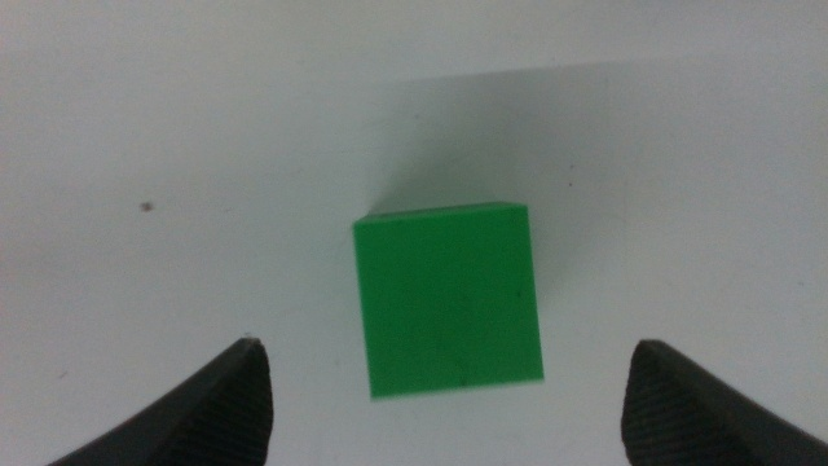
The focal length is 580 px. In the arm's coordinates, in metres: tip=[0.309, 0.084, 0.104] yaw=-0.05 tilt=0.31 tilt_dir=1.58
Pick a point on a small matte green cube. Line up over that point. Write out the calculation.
Small matte green cube: pixel (444, 258)
Spot straight below the gripper: (441, 337)
Offset right in the image ~ 0.001 m
Offset up in the image ~ 0.022 m
Image right, in the arm's axes = (cos(yaw), sin(yaw)) = (cos(-0.05), sin(-0.05)) = (0.999, -0.050)
Image up, in the arm's axes = (-sin(yaw), cos(yaw)) = (0.050, 0.999)
Move = offset right * image right + offset up * image up = 0.001 * (0.999, -0.050) + 0.022 * (0.050, 0.999) = (0.002, 0.022) m
Target = tip + move = (0.309, 0.084) + (0.002, 0.022) = (0.311, 0.106) m
Length of the move = sqrt(0.002**2 + 0.022**2) = 0.022 m
Lined up to begin with (within 0.02 m)? 0.022 >= 0.02, so no
